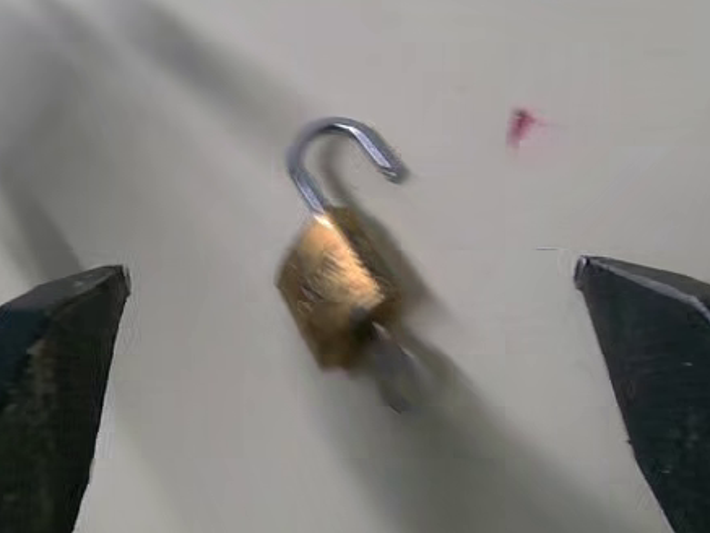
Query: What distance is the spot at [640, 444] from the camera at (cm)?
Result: 8.6 cm.
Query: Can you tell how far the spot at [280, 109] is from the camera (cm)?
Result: 15.0 cm.
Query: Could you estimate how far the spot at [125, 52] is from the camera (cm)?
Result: 19.3 cm.
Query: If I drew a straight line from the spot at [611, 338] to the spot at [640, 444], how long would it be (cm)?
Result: 1.4 cm.
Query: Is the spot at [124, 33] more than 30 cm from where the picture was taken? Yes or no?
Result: No.
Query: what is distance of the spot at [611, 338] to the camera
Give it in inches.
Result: 3.6 in.
